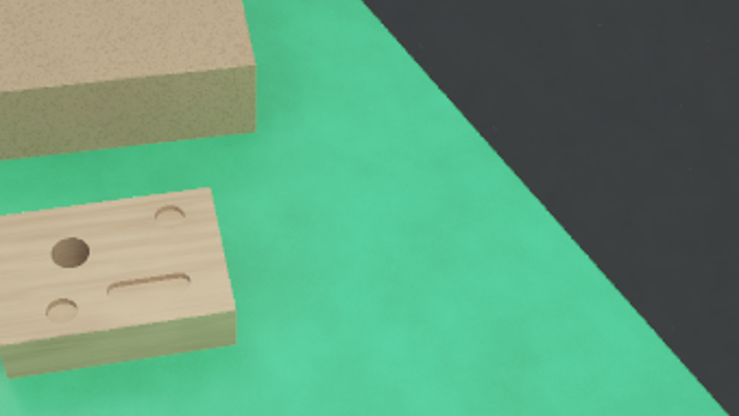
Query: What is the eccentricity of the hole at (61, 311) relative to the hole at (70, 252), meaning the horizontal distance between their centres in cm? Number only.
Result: 3
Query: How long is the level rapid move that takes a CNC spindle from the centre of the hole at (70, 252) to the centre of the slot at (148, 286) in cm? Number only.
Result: 4
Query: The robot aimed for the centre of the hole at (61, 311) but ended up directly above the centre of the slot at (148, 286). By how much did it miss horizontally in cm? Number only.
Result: 4
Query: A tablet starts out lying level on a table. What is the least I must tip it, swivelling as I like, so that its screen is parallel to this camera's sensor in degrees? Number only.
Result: 40
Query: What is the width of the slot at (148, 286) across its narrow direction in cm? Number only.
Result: 1
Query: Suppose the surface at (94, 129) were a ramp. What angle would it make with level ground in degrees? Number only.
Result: 90
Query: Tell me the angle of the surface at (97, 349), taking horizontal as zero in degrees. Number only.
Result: 90
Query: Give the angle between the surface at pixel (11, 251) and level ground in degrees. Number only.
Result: 0
